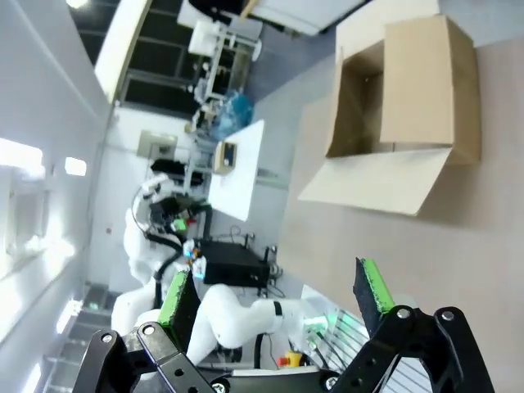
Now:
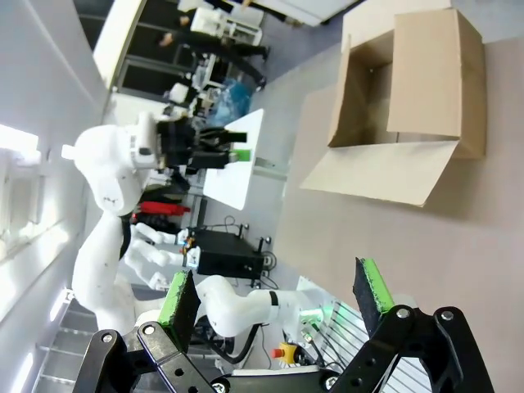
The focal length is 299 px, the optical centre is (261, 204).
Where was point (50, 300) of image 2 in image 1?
[57, 313]
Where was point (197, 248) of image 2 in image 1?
[203, 258]
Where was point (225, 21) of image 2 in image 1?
[225, 33]
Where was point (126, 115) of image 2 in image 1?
[130, 128]
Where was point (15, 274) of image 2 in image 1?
[21, 287]
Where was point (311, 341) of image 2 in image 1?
[316, 349]
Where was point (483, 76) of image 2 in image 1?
[475, 81]
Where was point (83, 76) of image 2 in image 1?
[86, 91]
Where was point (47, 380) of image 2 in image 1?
[55, 390]
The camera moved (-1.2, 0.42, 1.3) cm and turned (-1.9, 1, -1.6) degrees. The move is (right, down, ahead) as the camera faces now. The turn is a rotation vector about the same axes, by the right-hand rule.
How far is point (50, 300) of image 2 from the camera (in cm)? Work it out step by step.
Match in image 1: (57, 313)
Lens distortion: too large to triangulate
Depth ~ 343.6 cm
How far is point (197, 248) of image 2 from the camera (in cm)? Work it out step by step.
Match in image 1: (203, 258)
Lens distortion: small
Corrected for the turn = (203, 258) rotated by (1.9, -1, 1.6) degrees = (197, 246)
Shift in y = 246 - 248 = -2 px, too small to triangulate
Depth ~ 267.0 cm
